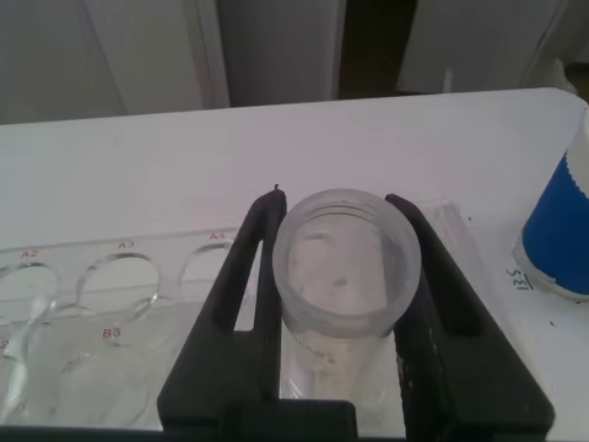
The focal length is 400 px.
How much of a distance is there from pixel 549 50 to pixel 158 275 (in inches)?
58.40

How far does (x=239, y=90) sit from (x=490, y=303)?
1.047 m

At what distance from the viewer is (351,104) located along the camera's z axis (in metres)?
0.313

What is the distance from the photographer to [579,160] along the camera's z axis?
0.175m

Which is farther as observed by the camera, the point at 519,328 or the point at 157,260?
the point at 519,328

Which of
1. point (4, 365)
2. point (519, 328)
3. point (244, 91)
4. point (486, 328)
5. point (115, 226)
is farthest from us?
point (244, 91)

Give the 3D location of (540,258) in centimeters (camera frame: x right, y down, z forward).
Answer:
(13.5, 2.0, 21.4)

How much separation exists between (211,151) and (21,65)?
3.254 feet

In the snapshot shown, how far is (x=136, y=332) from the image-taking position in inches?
5.97

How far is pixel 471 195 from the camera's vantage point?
0.258 meters

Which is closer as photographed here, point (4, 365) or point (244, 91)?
point (4, 365)

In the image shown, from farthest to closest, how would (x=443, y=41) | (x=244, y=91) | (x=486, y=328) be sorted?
(x=443, y=41)
(x=244, y=91)
(x=486, y=328)

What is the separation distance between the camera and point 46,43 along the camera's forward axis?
3.122 ft

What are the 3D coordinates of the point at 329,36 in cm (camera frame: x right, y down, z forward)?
(7.4, -38.9, 84.1)

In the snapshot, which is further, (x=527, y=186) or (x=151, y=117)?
(x=151, y=117)

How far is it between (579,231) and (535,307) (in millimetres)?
51

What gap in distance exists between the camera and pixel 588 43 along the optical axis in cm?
144.1

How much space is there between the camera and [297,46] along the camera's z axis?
90.8 cm

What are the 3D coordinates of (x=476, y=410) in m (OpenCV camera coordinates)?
(0.029, 0.030, 0.062)

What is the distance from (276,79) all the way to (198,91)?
0.294 meters

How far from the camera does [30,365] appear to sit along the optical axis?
14.2 cm

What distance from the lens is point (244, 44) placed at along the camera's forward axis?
1.003 m

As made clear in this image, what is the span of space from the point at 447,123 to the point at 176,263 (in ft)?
0.770
